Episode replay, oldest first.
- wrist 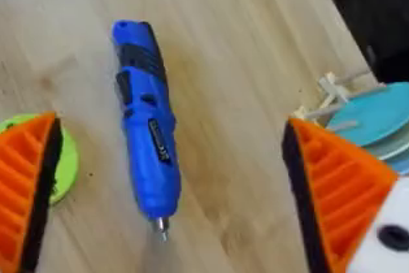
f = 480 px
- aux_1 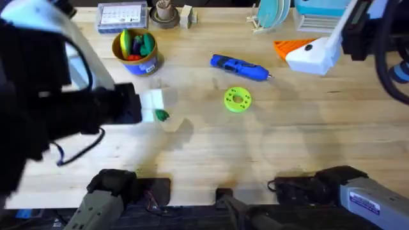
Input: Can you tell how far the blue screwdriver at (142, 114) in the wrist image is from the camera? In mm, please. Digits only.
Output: 467
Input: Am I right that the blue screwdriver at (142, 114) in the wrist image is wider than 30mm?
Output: yes
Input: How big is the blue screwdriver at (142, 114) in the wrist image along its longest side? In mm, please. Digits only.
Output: 206
